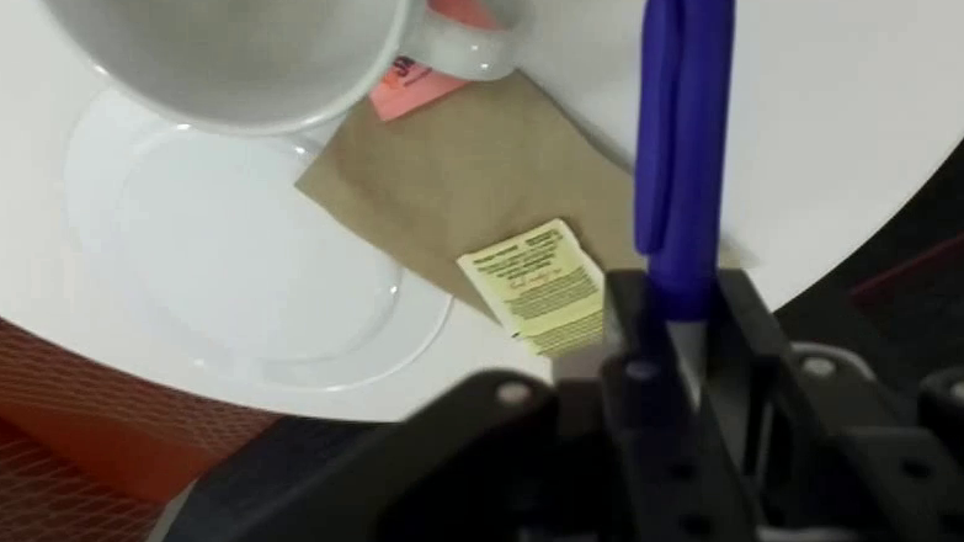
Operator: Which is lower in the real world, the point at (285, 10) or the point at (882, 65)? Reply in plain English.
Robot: Of the point at (285, 10) and the point at (882, 65), the point at (882, 65) is lower.
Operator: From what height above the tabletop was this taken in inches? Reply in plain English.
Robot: The camera is 12.8 in above the tabletop.
